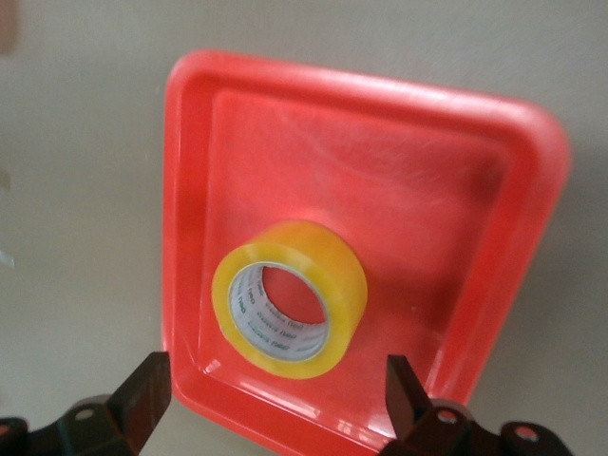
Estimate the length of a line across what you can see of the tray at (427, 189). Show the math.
True span ~ 26.8 cm
Edge pixels: (163, 239), (515, 296)
Span in pixels = sqrt((515 - 163)**2 + (296 - 239)**2) = 357 px
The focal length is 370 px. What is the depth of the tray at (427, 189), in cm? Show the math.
Distance from the camera = focal length * true span / span in pixels = 370 * 26.8 / 357 = 27.8 cm
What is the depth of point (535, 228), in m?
0.21
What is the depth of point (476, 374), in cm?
25.3
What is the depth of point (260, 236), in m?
0.29
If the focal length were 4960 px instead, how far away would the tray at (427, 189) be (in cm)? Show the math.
Distance from the camera = focal length * true span / span in pixels = 4960 * 26.8 / 357 = 372.3 cm
